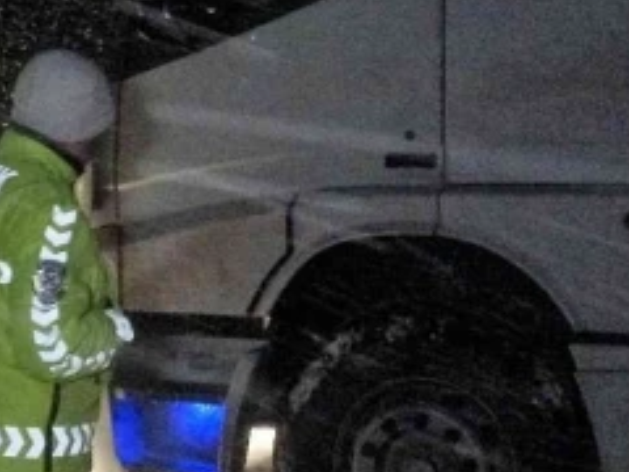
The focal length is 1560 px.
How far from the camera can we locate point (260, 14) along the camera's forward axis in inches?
234

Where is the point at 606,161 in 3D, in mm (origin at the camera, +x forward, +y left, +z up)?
(5417, -986, 255)

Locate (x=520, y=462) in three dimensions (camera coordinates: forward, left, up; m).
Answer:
(5.51, -0.71, -0.78)

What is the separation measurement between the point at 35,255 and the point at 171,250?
9.21ft

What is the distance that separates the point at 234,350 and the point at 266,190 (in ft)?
2.03

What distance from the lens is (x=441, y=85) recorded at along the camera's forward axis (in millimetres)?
5620

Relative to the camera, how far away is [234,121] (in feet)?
19.4

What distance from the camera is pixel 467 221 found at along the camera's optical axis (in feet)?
18.1

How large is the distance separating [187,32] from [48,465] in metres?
3.05

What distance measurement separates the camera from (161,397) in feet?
19.5

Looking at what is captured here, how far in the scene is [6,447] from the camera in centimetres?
326

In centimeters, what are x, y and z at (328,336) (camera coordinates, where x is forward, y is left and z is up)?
(585, -5, -38)

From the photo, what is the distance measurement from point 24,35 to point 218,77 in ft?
43.4

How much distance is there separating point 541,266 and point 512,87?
0.63 m

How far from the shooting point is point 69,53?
341 cm

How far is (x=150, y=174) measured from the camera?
6019 millimetres

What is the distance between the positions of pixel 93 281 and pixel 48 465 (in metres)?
0.40

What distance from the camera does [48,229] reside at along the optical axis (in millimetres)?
3196
